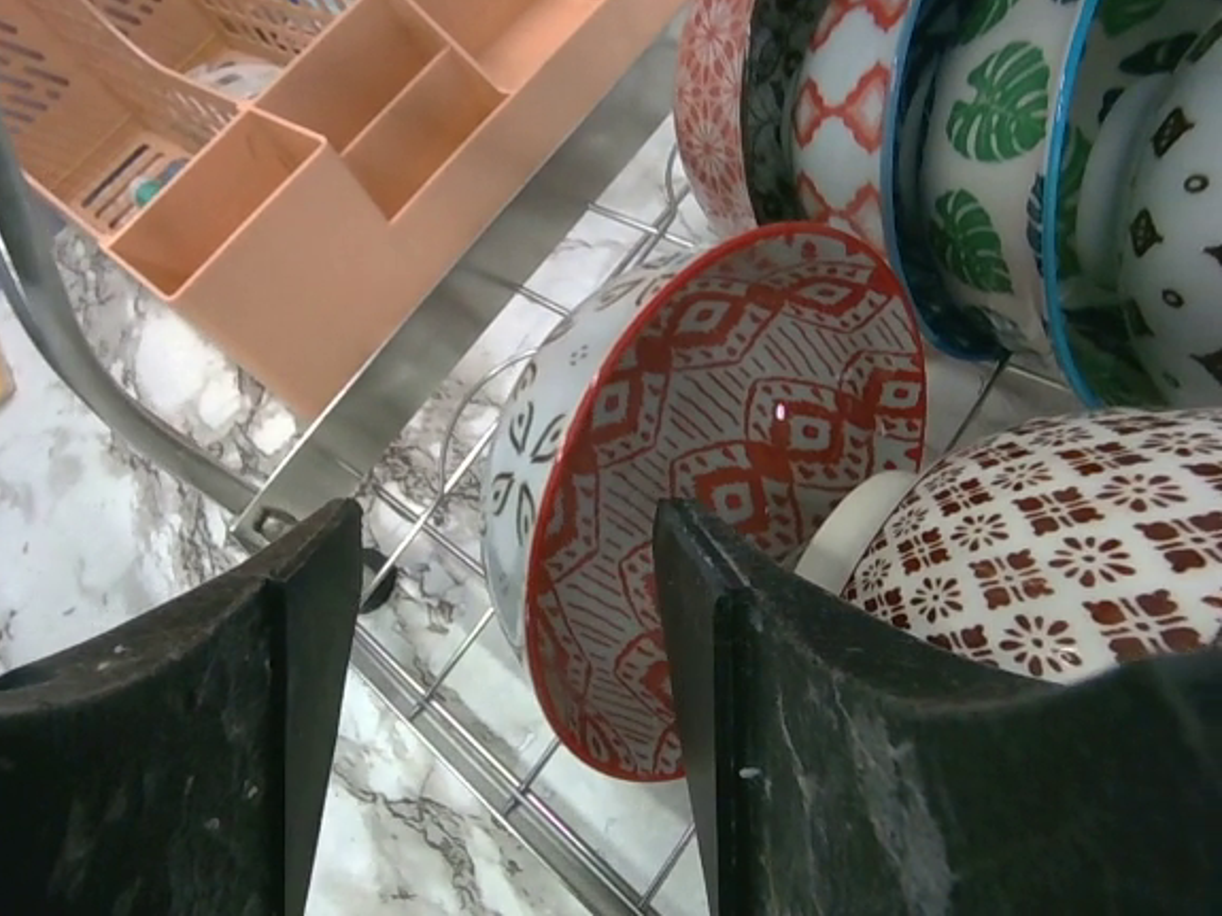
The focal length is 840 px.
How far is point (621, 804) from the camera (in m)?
0.24
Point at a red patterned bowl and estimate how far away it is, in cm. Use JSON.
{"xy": [742, 375], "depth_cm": 20.6}
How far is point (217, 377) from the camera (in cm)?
40.4
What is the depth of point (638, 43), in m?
0.40
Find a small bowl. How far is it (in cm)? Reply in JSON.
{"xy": [997, 81], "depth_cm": 15.7}
